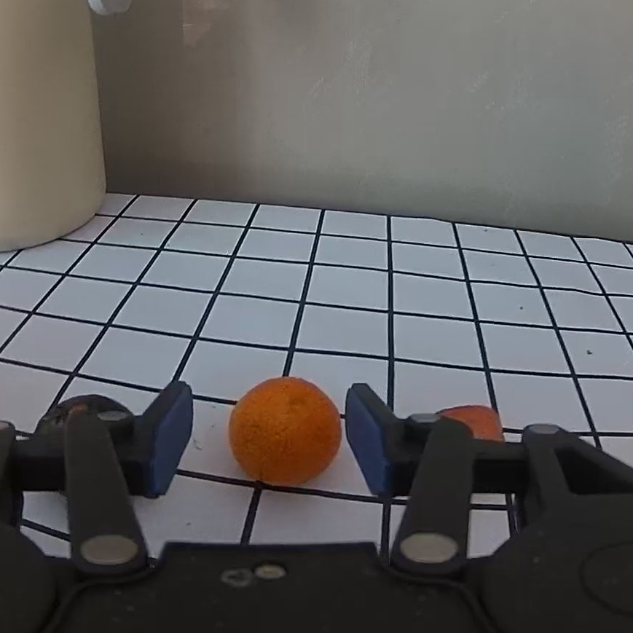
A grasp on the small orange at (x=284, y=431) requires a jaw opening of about 0.040m.
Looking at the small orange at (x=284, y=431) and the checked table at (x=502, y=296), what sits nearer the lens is the small orange.
